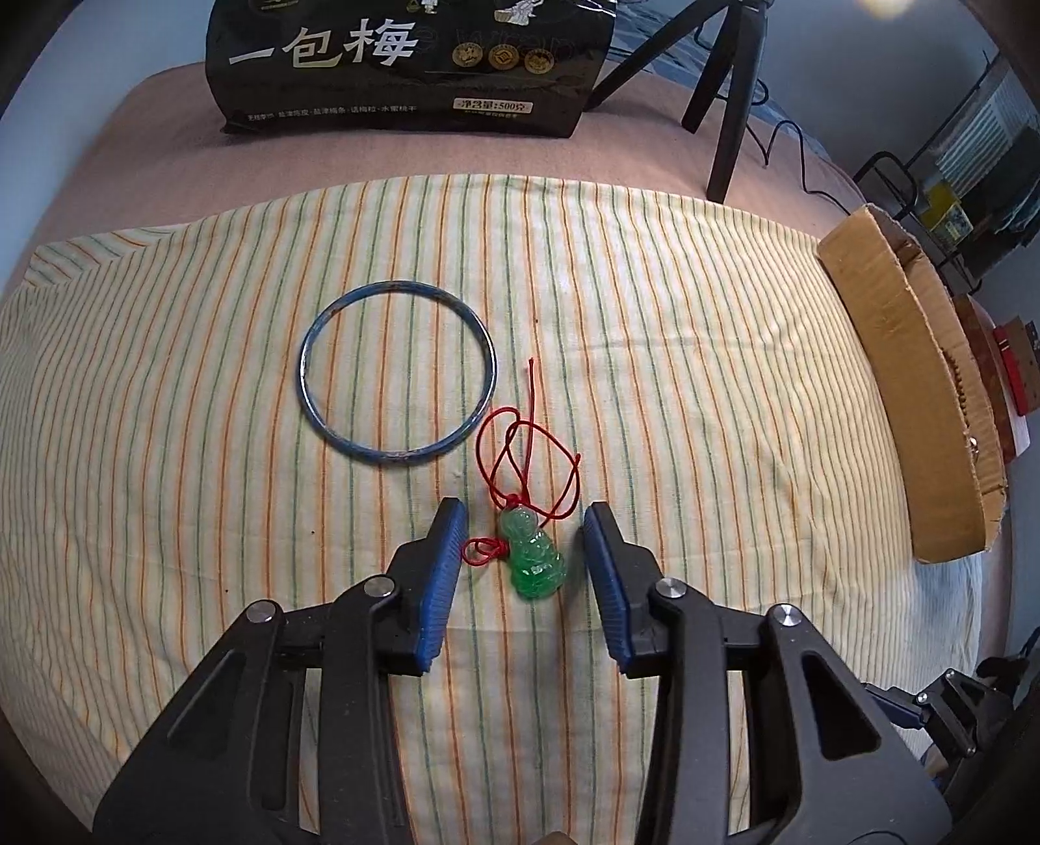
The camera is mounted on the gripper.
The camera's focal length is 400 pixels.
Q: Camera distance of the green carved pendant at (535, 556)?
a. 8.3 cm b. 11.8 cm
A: b
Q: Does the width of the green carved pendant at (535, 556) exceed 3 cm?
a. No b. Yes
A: a
